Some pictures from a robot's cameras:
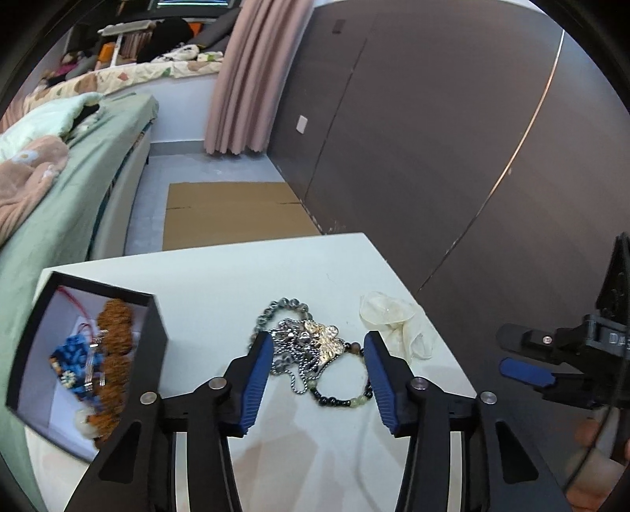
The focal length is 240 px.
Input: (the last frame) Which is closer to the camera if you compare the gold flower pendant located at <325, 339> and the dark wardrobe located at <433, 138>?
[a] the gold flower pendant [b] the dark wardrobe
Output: [a]
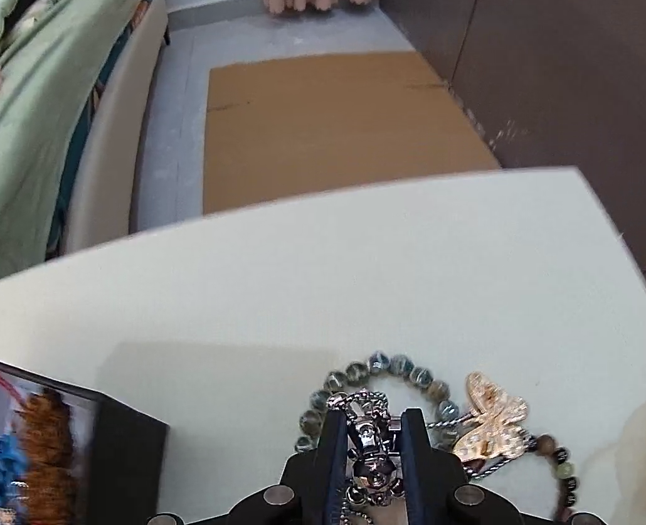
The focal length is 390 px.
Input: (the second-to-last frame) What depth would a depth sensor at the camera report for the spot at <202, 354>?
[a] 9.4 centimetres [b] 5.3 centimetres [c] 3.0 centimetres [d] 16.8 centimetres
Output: [d]
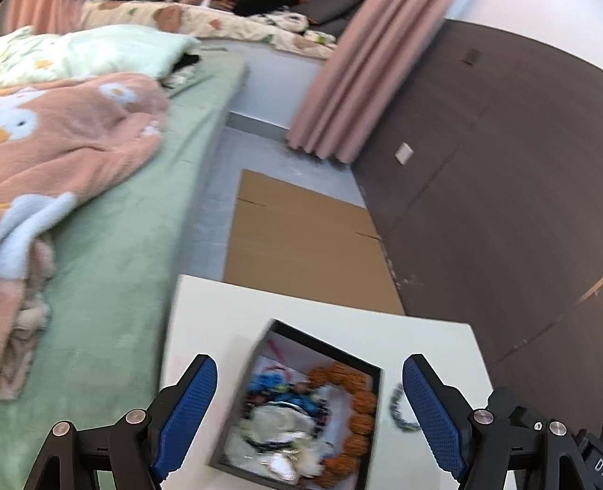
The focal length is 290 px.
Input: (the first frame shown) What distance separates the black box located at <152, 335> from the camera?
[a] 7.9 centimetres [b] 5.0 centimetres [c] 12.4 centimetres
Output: [c]
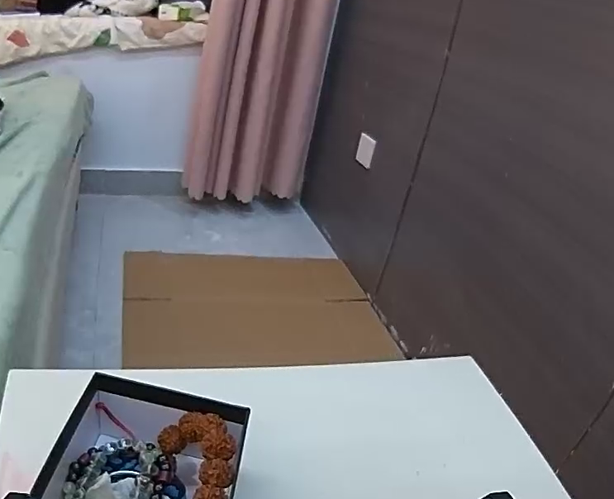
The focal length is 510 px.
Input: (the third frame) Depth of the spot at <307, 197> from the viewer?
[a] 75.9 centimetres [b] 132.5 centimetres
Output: [b]
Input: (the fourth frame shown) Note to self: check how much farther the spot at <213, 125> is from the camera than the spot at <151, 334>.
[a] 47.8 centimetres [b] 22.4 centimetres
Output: [a]
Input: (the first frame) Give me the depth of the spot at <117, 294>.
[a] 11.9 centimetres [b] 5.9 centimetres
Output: [a]
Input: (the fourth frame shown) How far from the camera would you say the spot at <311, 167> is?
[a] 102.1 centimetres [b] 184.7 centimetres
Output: [b]
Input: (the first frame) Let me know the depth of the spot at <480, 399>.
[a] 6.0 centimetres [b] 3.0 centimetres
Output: [a]
